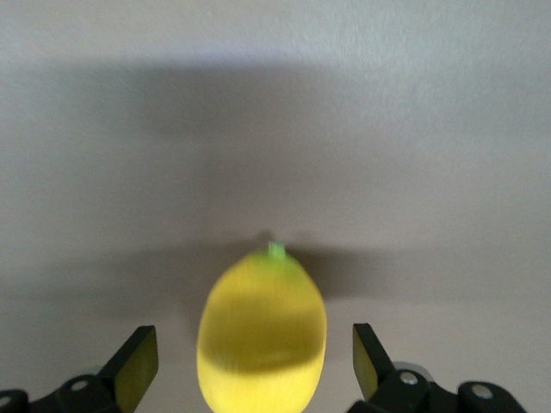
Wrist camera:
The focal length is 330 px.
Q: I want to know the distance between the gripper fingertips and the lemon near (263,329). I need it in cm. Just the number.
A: 3.3
